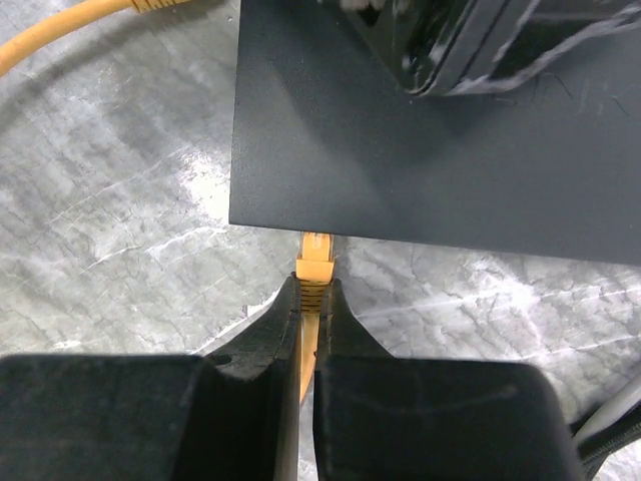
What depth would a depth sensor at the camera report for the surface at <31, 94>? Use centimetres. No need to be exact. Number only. 15
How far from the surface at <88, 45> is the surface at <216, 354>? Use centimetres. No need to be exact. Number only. 13
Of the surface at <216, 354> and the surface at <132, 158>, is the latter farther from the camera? yes
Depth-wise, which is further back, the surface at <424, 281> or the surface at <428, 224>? surface at <424, 281>
